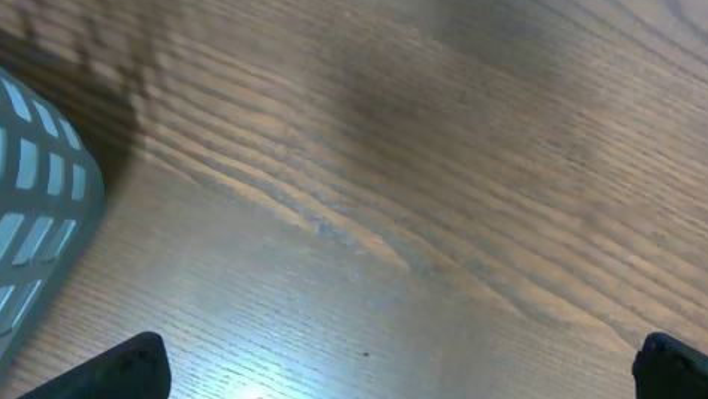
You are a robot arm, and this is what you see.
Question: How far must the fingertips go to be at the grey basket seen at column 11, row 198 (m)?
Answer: 0.176 meters

